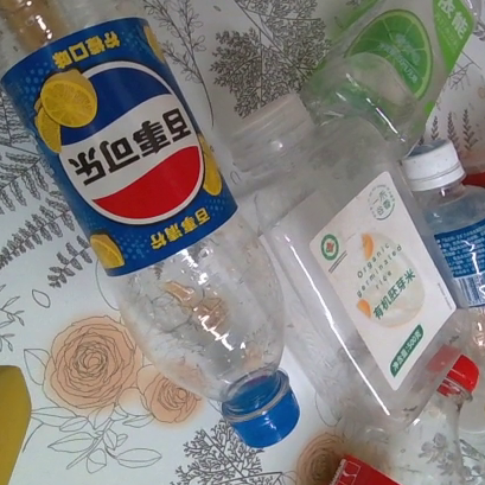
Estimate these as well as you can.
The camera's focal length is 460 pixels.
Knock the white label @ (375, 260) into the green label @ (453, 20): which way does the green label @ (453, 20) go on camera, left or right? right
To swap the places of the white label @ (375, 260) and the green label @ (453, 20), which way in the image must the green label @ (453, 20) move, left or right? left
